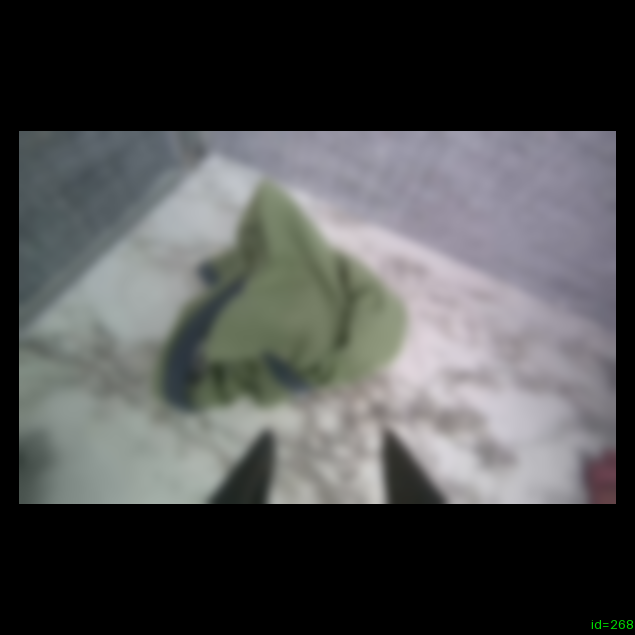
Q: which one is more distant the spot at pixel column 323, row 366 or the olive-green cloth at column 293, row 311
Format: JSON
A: {"estimate": "spot at pixel column 323, row 366"}
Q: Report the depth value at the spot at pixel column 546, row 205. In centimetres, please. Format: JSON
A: {"estimate_cm": 35.4}
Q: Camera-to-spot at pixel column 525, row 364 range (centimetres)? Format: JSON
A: {"estimate_cm": 34.2}
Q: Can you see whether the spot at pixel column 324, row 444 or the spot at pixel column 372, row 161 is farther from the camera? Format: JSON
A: {"estimate": "spot at pixel column 372, row 161"}
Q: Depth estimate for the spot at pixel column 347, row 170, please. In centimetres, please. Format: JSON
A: {"estimate_cm": 37.3}
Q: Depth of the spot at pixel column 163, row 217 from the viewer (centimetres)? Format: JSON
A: {"estimate_cm": 27.5}
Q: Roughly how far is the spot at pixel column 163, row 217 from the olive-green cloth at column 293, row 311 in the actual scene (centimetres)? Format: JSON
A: {"estimate_cm": 25.7}
